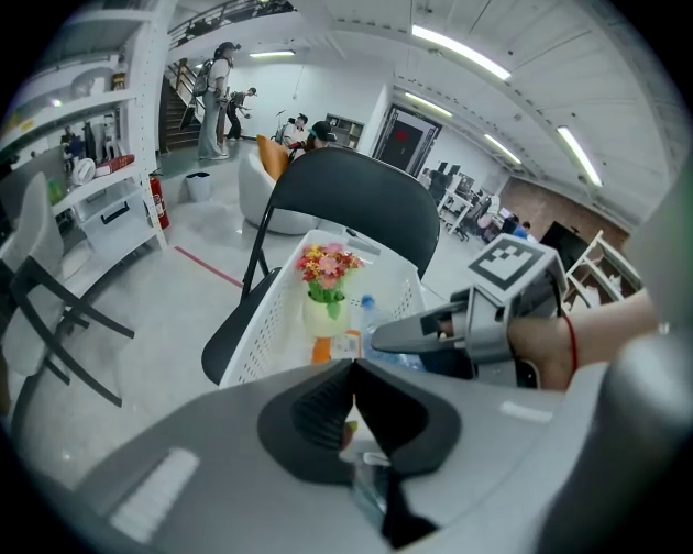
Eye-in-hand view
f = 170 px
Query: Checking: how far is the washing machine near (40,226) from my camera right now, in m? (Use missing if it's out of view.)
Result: missing
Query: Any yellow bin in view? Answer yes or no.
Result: No
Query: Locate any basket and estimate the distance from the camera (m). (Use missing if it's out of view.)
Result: (263,327), 0.204 m
